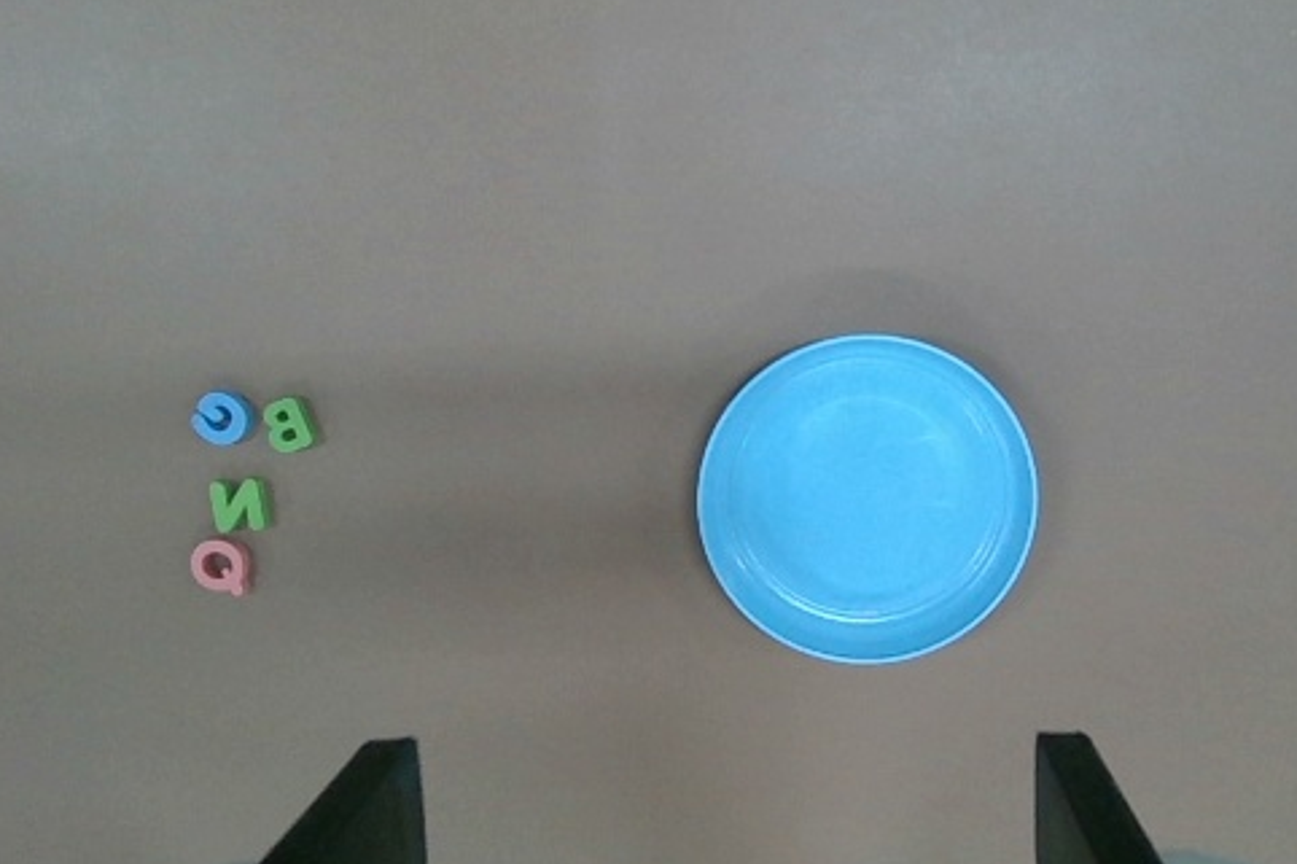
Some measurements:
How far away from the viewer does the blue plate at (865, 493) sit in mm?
624 millimetres
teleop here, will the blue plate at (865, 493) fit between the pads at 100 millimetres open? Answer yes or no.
No
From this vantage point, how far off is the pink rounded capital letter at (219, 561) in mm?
632 millimetres
